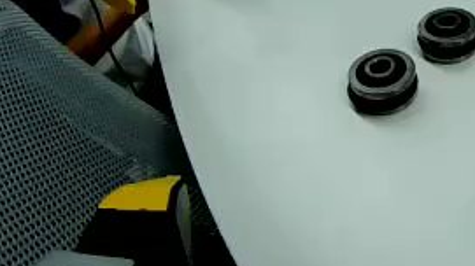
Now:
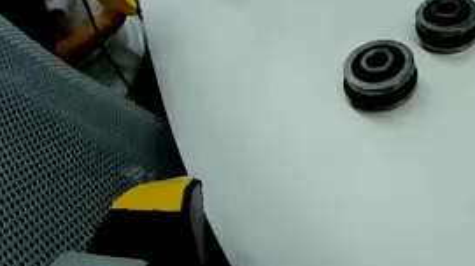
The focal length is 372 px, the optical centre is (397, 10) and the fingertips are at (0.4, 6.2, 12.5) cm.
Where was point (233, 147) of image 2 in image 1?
[235, 150]
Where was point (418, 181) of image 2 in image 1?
[416, 181]
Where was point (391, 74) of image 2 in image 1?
[393, 80]
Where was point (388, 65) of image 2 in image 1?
[390, 72]
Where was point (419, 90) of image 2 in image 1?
[420, 96]
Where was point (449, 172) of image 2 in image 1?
[447, 173]
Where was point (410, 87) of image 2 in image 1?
[411, 93]
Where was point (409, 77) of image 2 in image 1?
[410, 84]
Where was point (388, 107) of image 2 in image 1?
[389, 112]
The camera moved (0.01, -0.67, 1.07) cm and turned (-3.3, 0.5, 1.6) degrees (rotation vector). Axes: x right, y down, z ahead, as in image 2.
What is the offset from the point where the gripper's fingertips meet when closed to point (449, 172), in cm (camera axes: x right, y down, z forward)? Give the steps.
Match in image 1: (447, 173)
Lens distortion: significant, but it mostly cancels in the depth
Without the rotation = (447, 173) rotated by (3.3, -0.5, -1.6) degrees = (447, 147)
Parallax in y = 147 - 172 = -25 px
Pixels from centre = 147 - 10 = 137 px
Depth = (focal length · move down - pixels from centre · move ahead) / parallax = (372 · (-0.67) - 137 · 1.07) / (-25) = (-249.24 - 146.59) / (-25) = -395.83 / (-25) = 15.8 cm
Right of the camera ≈ 2.4 cm
Down from the camera ≈ 7.5 cm
From the fingertips = (right, down, depth) - fingertips = (2.4, 7.5, 15.8) - (0.4, 6.2, 12.5) = (2.0, 1.3, 3.3) cm
Would closing now pinch that exact spot? no
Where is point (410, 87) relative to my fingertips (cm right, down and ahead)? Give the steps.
Match in image 1: (411, 93)
Lens distortion: too large to triangulate
Estimated depth ≈ 21.0 cm
Right of the camera = (x - centre x) · depth / focal length = (410 - 397) · 21.0 / 372 = 0.7 cm
Down from the camera = (y - centre y) · depth / focal length = (87 - 10) · 21.0 / 372 = 4.3 cm
From the fingertips = (right, down, depth) - fingertips = (0.7, 4.3, 21.0) - (0.4, 6.2, 12.5) = (0.3, -1.9, 8.5) cm
Would closing now pinch that exact spot? no
